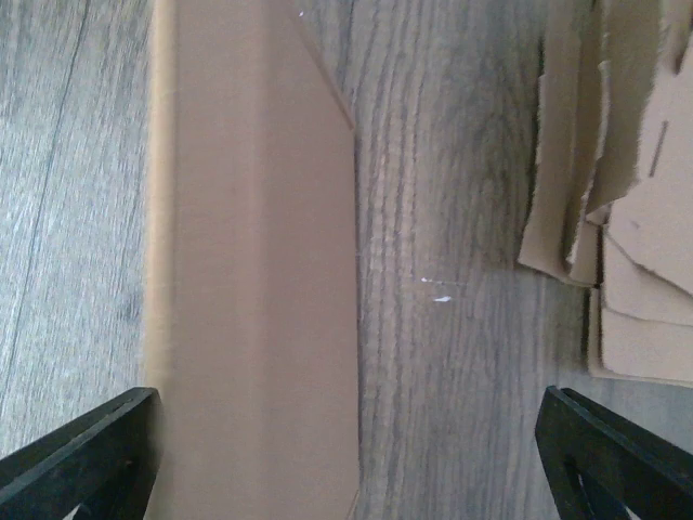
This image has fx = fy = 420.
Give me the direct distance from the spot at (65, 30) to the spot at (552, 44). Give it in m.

Around 0.283 m.

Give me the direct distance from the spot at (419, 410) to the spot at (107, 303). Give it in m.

Around 0.180 m.

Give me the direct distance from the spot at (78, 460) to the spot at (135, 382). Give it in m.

Around 0.157 m.

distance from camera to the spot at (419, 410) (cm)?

Around 25.0 cm.

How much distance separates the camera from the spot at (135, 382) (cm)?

Around 20.7 cm.

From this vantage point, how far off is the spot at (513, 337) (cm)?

Around 27.4 cm.

